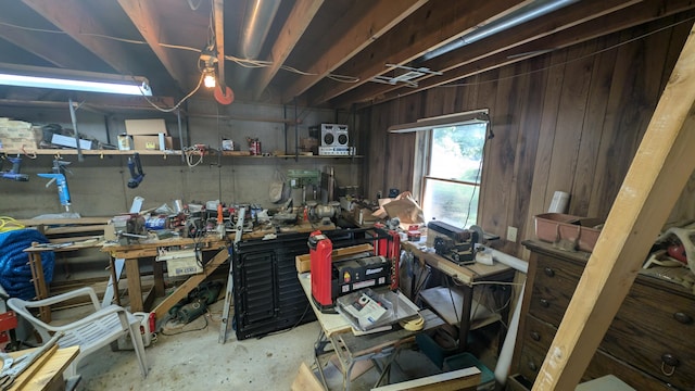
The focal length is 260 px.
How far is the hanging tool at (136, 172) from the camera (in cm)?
276.4
